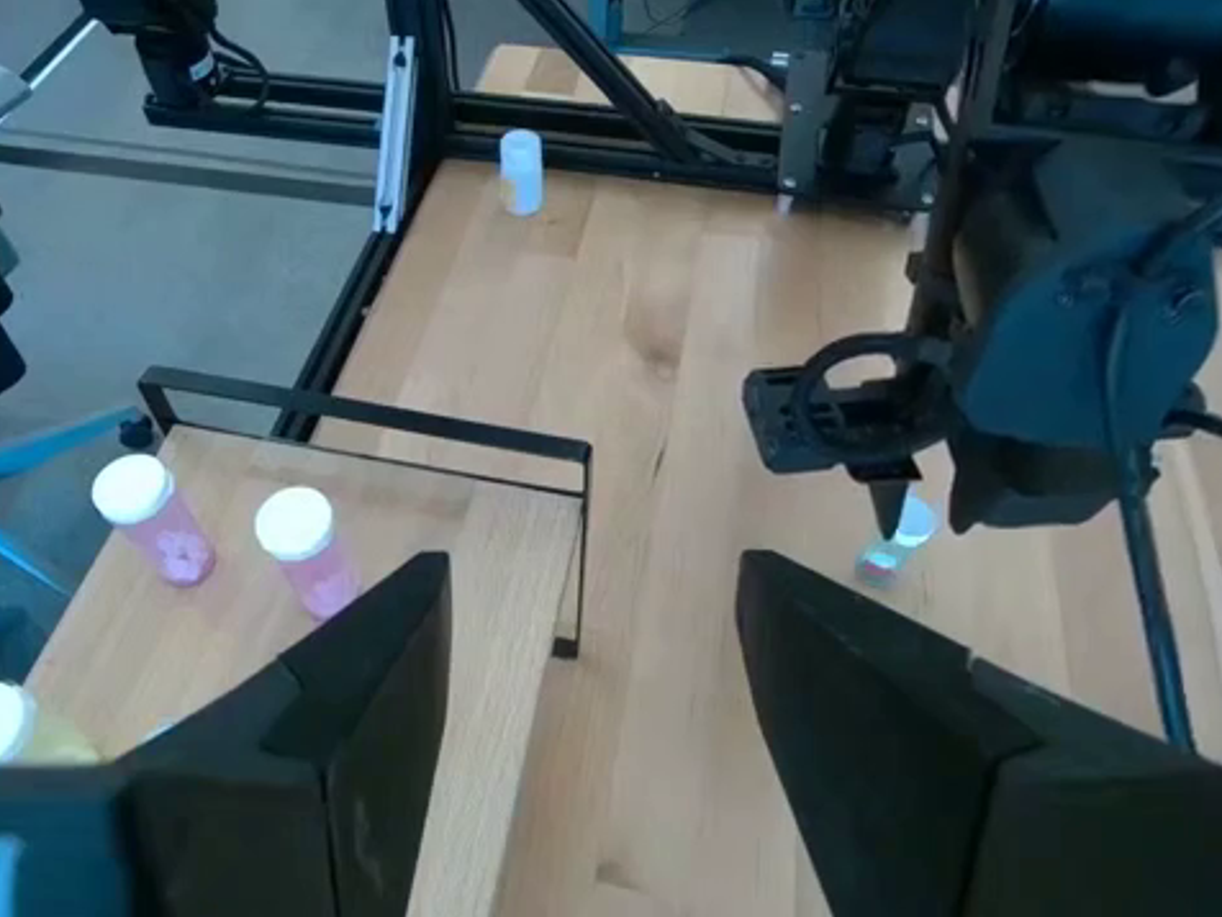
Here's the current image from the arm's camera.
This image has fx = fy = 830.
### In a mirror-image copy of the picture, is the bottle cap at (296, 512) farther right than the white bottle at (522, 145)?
yes

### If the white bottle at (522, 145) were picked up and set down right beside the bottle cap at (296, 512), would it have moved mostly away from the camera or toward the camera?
toward the camera

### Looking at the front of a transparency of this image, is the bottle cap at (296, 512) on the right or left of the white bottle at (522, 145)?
left

